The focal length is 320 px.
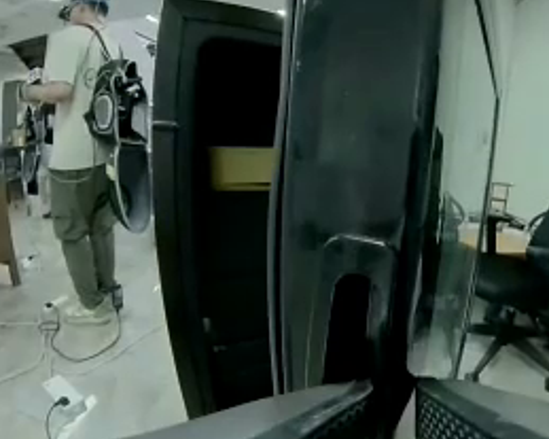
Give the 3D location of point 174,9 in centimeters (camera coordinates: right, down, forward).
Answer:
(-8.7, -15.9, 23.5)

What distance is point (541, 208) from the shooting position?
5.656ft

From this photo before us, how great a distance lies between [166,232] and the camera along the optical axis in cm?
28.0

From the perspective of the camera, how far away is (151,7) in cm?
373.7

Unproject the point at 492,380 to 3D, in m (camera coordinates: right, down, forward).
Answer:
(0.905, 0.740, 1.086)

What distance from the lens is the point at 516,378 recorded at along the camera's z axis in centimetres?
104.8

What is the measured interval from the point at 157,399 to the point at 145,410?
0.068m

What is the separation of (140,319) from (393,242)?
198.6cm

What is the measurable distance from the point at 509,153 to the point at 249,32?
287.5cm

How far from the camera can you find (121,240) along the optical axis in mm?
3084

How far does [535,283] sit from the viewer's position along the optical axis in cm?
94.5

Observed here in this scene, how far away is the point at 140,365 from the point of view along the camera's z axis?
1452mm

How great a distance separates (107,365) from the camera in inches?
57.52

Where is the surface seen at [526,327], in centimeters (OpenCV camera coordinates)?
(122.7, 57.7, 121.9)

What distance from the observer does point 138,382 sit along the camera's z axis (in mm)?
1347
